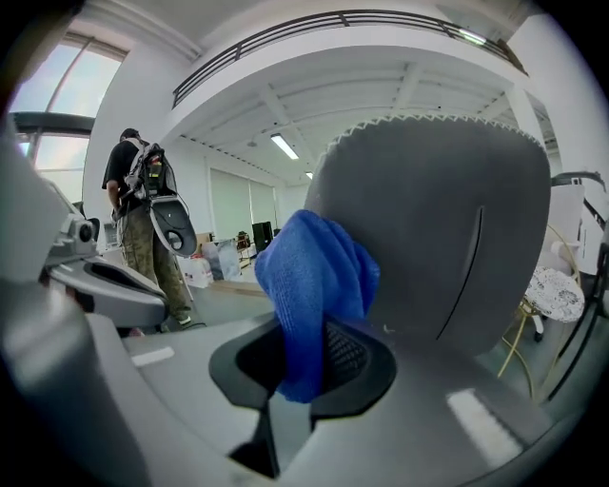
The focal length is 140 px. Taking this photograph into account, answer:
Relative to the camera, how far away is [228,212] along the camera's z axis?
3.534 m

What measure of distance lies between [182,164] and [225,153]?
1.251 meters

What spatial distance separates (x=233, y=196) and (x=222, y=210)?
0.625 meters

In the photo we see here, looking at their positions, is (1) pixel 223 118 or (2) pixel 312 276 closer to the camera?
(2) pixel 312 276

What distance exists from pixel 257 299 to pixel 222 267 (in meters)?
1.399

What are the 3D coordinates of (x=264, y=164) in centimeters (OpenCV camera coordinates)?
(-134.6, -244.1, 414.9)

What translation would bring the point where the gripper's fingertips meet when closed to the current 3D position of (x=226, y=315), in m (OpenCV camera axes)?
(-0.722, 0.628, 1.031)

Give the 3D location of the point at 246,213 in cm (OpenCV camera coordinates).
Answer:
(-186.8, -86.5, 428.0)

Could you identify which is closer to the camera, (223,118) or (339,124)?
(223,118)

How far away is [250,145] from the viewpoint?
228.6 cm

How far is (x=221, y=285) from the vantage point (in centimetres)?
194.8

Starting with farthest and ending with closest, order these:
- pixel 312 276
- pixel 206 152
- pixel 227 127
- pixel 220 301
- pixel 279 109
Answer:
1. pixel 206 152
2. pixel 227 127
3. pixel 279 109
4. pixel 220 301
5. pixel 312 276

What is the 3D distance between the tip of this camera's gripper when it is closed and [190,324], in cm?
144.2

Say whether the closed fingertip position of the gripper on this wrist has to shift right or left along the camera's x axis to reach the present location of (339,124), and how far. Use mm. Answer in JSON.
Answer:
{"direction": "right", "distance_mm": 665}

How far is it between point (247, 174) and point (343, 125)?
3075mm

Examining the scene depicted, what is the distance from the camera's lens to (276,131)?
2.401m

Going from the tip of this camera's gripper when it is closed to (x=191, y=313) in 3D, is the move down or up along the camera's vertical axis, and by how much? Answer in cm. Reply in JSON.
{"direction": "down", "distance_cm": 65.1}

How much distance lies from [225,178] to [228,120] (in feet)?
5.787

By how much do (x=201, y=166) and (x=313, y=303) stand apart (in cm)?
372.2

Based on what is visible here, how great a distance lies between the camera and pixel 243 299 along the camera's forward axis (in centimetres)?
150.8

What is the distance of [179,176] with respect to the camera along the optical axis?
6.757 feet

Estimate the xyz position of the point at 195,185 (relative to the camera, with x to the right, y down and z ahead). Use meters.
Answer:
(-2.295, -1.142, 2.441)

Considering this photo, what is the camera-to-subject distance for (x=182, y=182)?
6.998 feet

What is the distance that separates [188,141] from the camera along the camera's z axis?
2.035 meters

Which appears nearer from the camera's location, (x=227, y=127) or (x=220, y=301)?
(x=220, y=301)

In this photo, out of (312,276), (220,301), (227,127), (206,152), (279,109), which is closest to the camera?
(312,276)

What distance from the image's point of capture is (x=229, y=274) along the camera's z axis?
8.584 feet
